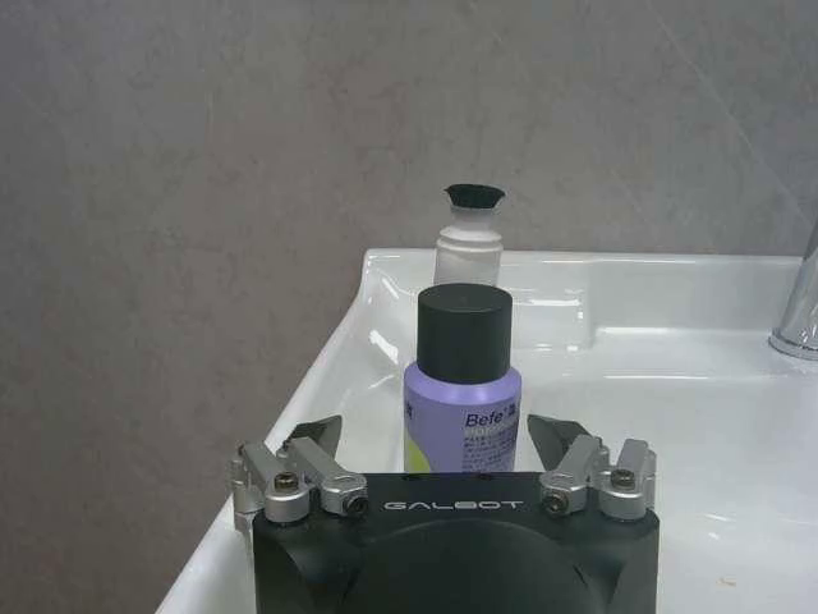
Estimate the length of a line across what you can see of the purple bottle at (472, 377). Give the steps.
Physical size ≈ 4.2 cm
Edge pixels: (404, 377), (520, 377)
Size in pixels = 520 − 404 = 116 px
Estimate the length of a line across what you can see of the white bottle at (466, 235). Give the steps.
Physical size ≈ 3.5 cm
Edge pixels: (440, 233), (499, 238)
Size in pixels = √((499 − 440)² + (238 − 233)²) = 59 px
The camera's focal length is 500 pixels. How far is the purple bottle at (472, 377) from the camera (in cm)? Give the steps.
Depth = focal length × physical size / size in pixels = 500 × 4.2 / 116 = 18.1 cm
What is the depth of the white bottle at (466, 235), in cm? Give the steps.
Depth = focal length × physical size / size in pixels = 500 × 3.5 / 59 = 29.7 cm
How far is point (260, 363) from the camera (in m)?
0.557
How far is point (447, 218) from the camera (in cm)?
48.4
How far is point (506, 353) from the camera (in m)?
0.177
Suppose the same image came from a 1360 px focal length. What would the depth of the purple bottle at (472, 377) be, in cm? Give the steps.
Depth = focal length × physical size / size in pixels = 1360 × 4.2 / 116 = 49.2 cm
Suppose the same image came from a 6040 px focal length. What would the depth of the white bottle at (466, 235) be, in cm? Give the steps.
Depth = focal length × physical size / size in pixels = 6040 × 3.5 / 59 = 358.3 cm
